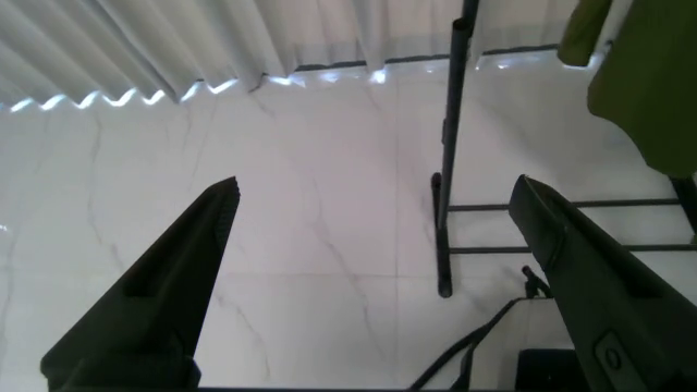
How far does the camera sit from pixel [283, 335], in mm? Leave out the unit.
1061
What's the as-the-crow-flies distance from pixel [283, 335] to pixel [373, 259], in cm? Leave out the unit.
35.6
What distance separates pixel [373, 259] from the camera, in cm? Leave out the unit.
113.3
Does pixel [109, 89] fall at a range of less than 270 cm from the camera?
yes
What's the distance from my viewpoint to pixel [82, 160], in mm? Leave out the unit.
1567
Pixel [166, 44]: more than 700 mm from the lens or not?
yes
